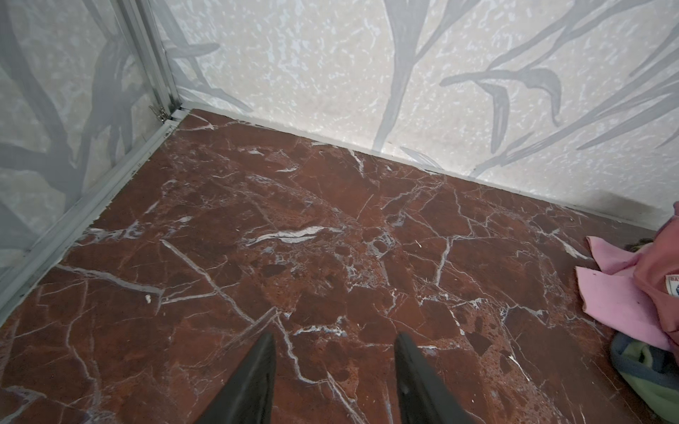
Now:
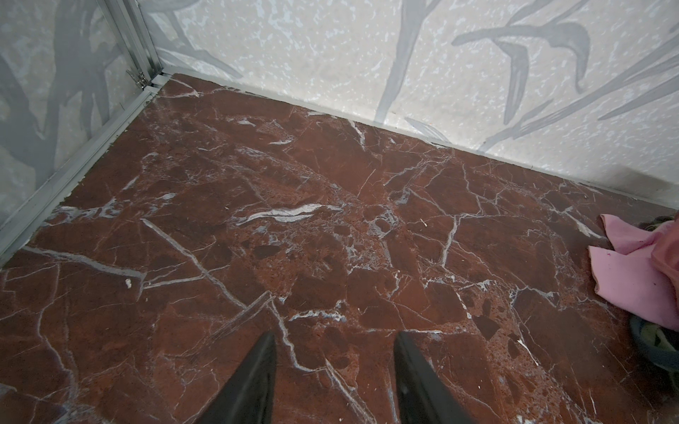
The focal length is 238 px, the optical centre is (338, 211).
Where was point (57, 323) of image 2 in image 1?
[84, 335]
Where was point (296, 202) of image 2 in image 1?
[300, 224]
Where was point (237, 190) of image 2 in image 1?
[247, 214]
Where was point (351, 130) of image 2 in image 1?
[351, 159]
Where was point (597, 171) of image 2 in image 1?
[582, 195]
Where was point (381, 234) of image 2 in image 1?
[379, 255]
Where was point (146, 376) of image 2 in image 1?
[163, 385]
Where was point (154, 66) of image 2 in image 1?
[173, 102]
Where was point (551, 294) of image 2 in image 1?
[540, 312]
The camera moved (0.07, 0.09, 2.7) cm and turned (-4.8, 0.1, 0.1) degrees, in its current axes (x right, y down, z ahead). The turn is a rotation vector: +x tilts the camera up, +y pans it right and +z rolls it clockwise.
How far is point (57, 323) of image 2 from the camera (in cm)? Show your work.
In image 1: (84, 335)
Lens distortion: small, but non-square pixels can throw off triangulation
Depth ≈ 19.2 cm
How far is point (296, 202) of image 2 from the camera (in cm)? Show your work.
In image 1: (300, 224)
Lens distortion: small
With the camera's turn undone = (300, 224) rotated by (4.8, -0.1, -0.1) degrees = (300, 204)
Shift in x = 300 - 296 = 4 px, too small to triangulate
Depth ≈ 29.4 cm
